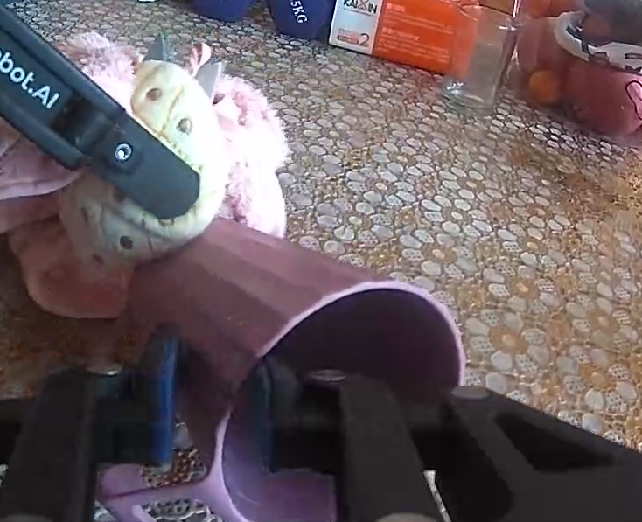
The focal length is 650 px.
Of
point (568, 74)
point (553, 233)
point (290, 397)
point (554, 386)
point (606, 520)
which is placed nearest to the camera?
point (606, 520)

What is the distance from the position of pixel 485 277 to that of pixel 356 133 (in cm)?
16.0

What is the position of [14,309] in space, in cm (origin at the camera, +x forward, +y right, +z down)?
(25.0, -12.6, 2.3)

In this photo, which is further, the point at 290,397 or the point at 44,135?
the point at 44,135

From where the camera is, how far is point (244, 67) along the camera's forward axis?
503 millimetres

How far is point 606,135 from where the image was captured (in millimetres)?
544

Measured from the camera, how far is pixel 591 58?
1.691ft

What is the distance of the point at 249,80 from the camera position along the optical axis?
487mm

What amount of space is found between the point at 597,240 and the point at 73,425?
38.0 centimetres

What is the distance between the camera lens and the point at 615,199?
446 millimetres

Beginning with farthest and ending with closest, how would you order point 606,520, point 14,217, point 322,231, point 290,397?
point 322,231, point 14,217, point 290,397, point 606,520

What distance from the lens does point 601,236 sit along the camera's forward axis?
399mm

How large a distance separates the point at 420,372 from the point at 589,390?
0.157m

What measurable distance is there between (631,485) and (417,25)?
21.34 inches

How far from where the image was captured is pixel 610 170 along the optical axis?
1.599 feet

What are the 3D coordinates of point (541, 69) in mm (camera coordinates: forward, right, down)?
(566, 210, -171)

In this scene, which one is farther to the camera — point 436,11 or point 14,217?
point 436,11

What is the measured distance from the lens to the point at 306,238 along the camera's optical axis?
1.097 feet

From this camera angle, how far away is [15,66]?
0.132 meters

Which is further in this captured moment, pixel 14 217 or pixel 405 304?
pixel 14 217

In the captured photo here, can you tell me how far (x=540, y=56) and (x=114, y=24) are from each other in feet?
1.294

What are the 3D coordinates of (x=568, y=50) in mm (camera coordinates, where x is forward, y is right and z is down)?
(530, 225, -179)

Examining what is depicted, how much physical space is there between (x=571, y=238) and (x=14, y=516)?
38.5 centimetres
